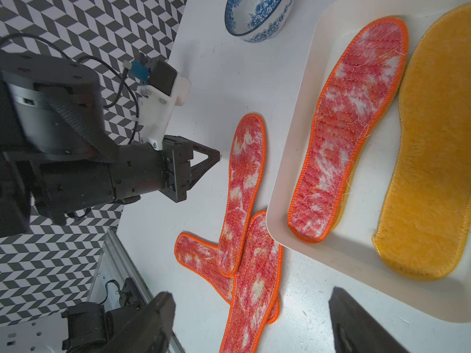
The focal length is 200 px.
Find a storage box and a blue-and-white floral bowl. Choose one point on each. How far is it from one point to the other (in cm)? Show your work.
Storage box: at (459, 298), depth ~ 15.9 cm
Blue-and-white floral bowl: at (247, 16), depth ~ 33.7 cm
Difference across the image ~ 39.0 cm
Depth difference = 33.7 - 15.9 = 17.8 cm
Straight-line distance = sqrt(difference across the image**2 + depth difference**2) = sqrt(39.0**2 + 17.8**2) = 42.9 cm
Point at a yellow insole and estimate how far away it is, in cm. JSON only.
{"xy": [453, 83], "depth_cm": 17.6}
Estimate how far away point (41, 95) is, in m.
0.134
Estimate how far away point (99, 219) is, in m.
0.601
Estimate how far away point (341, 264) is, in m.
0.205
